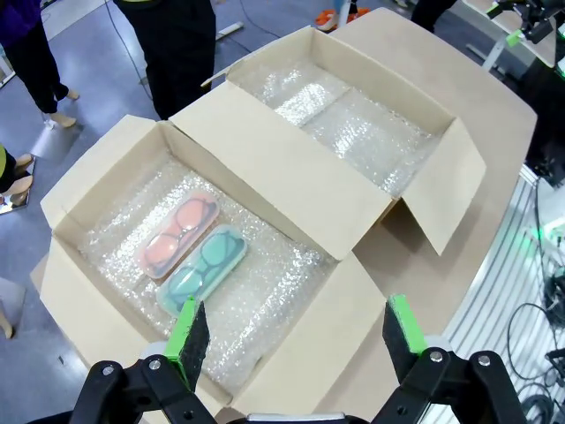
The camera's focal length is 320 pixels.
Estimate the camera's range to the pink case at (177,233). Roughly 20.0 inches.
